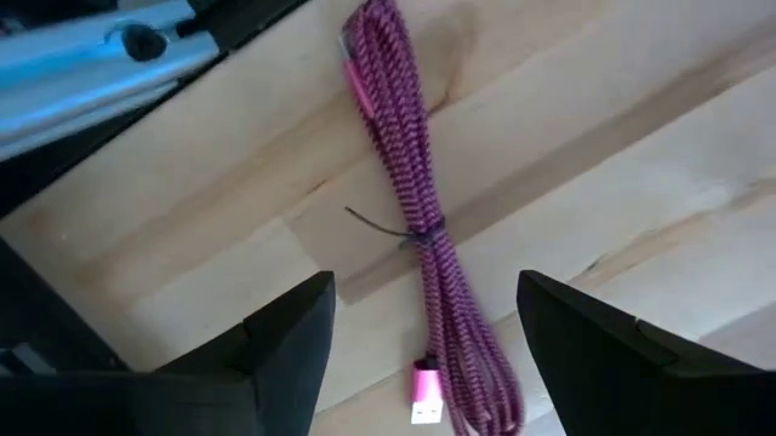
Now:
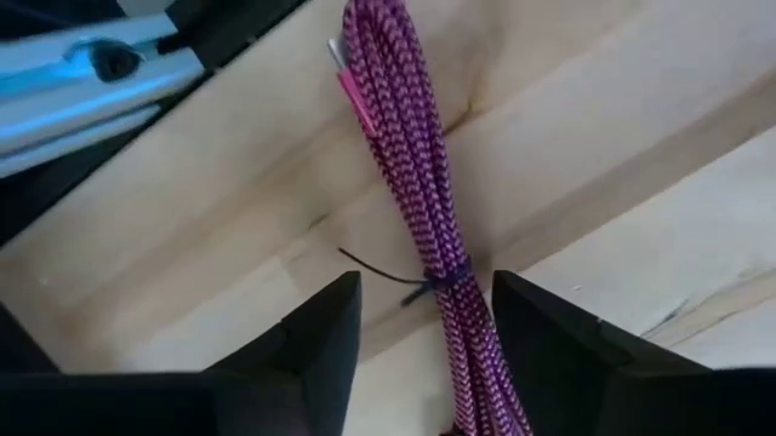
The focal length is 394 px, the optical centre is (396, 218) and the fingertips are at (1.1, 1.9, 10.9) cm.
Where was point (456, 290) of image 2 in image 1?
[434, 242]
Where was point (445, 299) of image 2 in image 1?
[425, 249]
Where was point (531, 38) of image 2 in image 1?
[501, 37]
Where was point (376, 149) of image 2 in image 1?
[372, 128]
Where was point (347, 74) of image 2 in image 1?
[352, 65]
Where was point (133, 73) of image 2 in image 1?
[161, 53]
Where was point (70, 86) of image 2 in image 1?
[105, 65]
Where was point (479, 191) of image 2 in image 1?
[452, 163]
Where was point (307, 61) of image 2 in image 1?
[313, 48]
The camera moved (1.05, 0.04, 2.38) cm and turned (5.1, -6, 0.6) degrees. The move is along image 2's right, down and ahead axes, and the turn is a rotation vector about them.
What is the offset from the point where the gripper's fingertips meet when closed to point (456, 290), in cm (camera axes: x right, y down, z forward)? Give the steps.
Same point in image 1: (434, 242)
Lens distortion: small
With the camera's turn undone = (434, 242) rotated by (-5.1, 6, -0.6) degrees = (477, 278)
Shift in x = 477 − 456 = 21 px
Pixels from centre = 477 − 396 = 81 px
Depth = (focal length × move right − pixels from centre × move ahead) ÷ shift = (394 × 1.05 − 81 × 2.38) ÷ 21 = (413.7 − 192.78) ÷ 21 = 220.92 ÷ 21 = 10.5 cm
Right of the camera = (x − centre x) × depth ÷ focal length = (456 − 396) × 10.5 ÷ 394 = 1.6 cm
Down from the camera = (y − centre y) × depth ÷ focal length = (290 − 218) × 10.5 ÷ 394 = 1.9 cm
Offset = (right, down, depth) − fingertips = (1.6, 1.9, 10.5) − (1.1, 1.9, 10.9) = (0.5, 0.0, -0.4) cm
If I closed now, would that point be between the fingertips? yes
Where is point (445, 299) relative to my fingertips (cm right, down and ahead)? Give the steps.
Same point in image 1: (425, 249)
Lens distortion: small
With the camera's turn undone = (425, 249) rotated by (-5.1, 6, -0.6) degrees = (468, 285)
Shift in x = 468 − 445 = 23 px
Pixels from centre = 468 − 396 = 72 px
Depth = (focal length × move right − pixels from centre × move ahead) ÷ shift = (394 × 1.05 − 72 × 2.38) ÷ 23 = (413.7 − 171.36) ÷ 23 = 242.34 ÷ 23 = 10.5 cm
Right of the camera = (x − centre x) × depth ÷ focal length = (445 − 396) × 10.5 ÷ 394 = 1.3 cm
Down from the camera = (y − centre y) × depth ÷ focal length = (299 − 218) × 10.5 ÷ 394 = 2.2 cm
Offset = (right, down, depth) − fingertips = (1.3, 2.2, 10.5) − (1.1, 1.9, 10.9) = (0.2, 0.3, -0.4) cm
If I closed now, would that point be between the fingertips? yes
